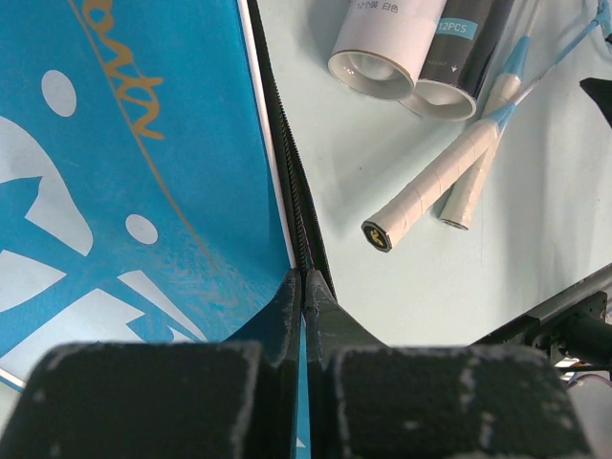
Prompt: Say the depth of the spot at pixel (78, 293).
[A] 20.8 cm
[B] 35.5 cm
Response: [A] 20.8 cm

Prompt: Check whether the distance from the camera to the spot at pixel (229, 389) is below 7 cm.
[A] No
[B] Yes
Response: [B] Yes

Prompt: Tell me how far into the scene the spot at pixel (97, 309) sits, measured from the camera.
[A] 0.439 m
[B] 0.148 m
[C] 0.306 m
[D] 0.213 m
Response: [D] 0.213 m

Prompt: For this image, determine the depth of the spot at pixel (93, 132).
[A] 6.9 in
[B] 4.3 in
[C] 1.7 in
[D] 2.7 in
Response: [A] 6.9 in

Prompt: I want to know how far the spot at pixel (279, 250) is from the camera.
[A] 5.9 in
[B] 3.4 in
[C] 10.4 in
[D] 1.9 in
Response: [A] 5.9 in

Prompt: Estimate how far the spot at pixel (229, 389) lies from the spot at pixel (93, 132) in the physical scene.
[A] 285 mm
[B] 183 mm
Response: [B] 183 mm

